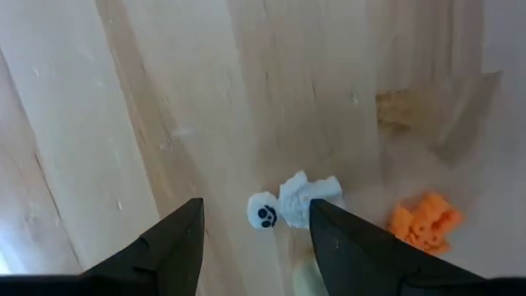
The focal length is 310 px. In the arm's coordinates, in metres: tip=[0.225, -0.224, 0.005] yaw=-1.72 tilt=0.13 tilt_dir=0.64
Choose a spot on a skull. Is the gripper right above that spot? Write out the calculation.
Skull: at (262, 214)
Spot straight below the gripper: (258, 198)
Gap right in the image ≈ 0.001 m
Gap up in the image ≈ -0.006 m
Image right, in the arm's axes = (cos(yaw), sin(yaw)) = (cos(-1.72), sin(-1.72)) = (-0.149, -0.989)
Image up, in the arm's axes = (-sin(yaw), cos(yaw)) = (0.989, -0.149)
Move = gap right * image right + gap up * image up = 0.001 * (-0.149, -0.989) + (-0.006) * (0.989, -0.149) = (-0.006, 0.000) m
Goal = tip + move = (0.225, -0.224) + (-0.006, 0.000) = (0.219, -0.224) m
Length of the move = sqrt((-0.006)^2 + 0.000^2) = 0.006 m
Lined up (within 0.02 m)? 0.006 < 0.02, so yes
